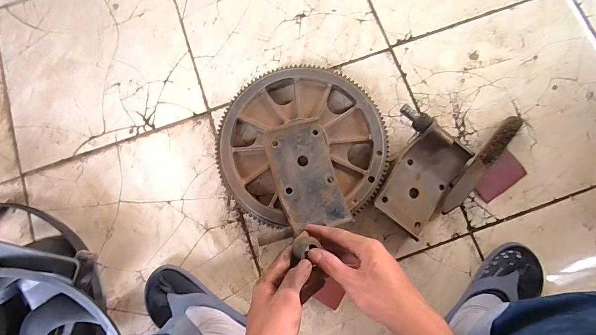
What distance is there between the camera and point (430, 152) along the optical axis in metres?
0.615

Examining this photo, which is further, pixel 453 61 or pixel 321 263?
pixel 453 61

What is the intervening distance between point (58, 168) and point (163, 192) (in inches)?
9.17

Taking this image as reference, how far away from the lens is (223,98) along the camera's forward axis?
0.678m

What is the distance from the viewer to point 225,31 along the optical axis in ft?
2.298

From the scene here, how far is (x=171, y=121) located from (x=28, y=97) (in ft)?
1.048

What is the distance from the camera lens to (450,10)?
68.2cm

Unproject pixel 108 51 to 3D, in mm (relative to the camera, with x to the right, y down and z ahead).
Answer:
(-413, -253, 702)

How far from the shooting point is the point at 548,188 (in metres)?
0.616

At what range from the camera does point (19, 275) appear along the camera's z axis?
507mm

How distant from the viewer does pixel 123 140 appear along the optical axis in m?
0.671

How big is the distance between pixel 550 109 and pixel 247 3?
66.2 cm

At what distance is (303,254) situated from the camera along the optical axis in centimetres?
35.5

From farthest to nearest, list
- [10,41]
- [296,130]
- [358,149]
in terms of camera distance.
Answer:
[10,41] → [358,149] → [296,130]

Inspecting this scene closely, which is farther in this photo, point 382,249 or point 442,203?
point 442,203

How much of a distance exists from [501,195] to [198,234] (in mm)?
590

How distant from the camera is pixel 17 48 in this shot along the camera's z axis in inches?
28.03

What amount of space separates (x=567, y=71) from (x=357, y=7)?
1.452 feet

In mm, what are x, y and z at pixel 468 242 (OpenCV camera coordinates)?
(324, 143, 612)

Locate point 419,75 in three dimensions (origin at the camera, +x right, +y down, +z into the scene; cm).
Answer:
(25.1, -19.0, 66.5)

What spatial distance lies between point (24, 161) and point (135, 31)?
359 millimetres

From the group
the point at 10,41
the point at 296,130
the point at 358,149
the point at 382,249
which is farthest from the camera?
the point at 10,41

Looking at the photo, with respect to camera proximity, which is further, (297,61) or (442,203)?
(297,61)
